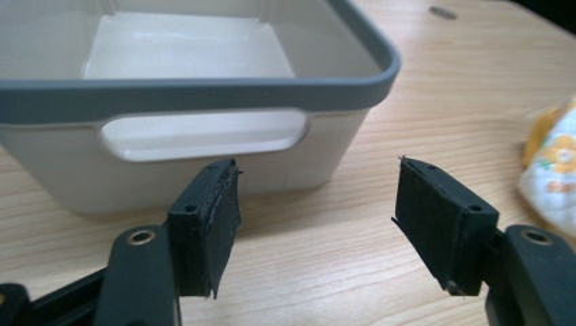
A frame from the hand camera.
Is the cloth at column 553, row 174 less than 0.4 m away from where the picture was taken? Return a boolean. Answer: true
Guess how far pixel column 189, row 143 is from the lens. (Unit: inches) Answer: 8 in
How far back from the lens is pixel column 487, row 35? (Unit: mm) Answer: 467 mm
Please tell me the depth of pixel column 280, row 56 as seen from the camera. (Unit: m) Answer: 0.31 m
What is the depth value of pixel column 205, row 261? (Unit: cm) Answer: 7 cm
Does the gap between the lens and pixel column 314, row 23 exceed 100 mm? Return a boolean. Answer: true
